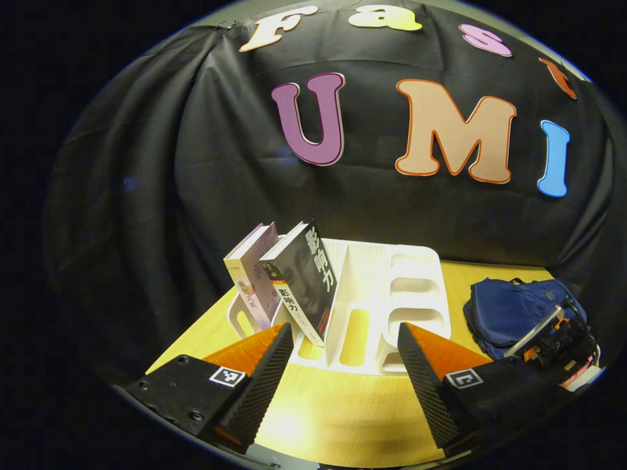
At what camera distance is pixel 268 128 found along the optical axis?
0.53 metres

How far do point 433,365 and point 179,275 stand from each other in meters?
0.78

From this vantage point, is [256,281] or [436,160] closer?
[256,281]

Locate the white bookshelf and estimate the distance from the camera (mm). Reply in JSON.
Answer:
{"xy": [388, 287], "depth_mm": 289}

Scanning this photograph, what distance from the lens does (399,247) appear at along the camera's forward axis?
368mm

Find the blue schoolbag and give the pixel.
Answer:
[505,313]

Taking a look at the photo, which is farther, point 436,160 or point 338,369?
point 436,160

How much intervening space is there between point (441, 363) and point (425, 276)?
25.3cm

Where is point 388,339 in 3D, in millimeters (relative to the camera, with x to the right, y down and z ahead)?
(89, 150, 219)

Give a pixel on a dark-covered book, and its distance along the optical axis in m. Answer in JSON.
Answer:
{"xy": [306, 284], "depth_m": 0.318}

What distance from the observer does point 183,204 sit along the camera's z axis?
0.60m

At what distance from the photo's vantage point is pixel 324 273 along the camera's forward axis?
0.39 metres

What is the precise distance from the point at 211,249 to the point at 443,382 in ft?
2.55

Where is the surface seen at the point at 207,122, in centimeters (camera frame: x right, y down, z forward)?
(-35.3, -39.4, 50.6)

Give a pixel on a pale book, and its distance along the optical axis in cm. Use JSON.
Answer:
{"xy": [251, 273], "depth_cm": 27.8}

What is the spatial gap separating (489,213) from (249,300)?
63.8cm

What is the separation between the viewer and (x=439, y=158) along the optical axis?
1.338 ft

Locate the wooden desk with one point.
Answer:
[336,411]

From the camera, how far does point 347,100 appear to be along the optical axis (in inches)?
15.91

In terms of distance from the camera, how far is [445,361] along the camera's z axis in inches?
2.84

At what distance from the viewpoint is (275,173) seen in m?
0.60

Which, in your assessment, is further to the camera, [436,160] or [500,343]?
[436,160]
